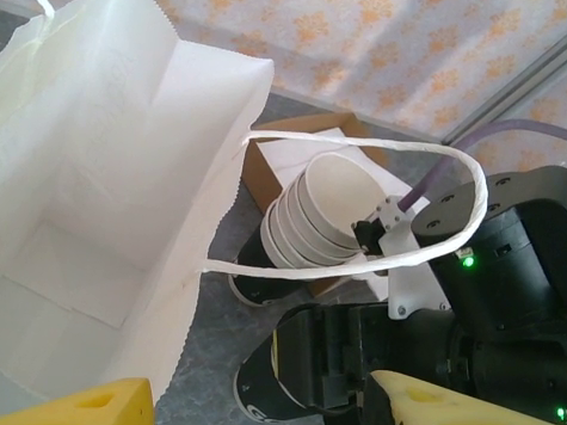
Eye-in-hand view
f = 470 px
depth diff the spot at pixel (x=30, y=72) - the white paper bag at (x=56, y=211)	-20 cm
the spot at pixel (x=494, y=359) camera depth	23 cm
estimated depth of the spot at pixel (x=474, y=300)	21 cm
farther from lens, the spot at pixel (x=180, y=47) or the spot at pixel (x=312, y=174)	the spot at pixel (x=312, y=174)
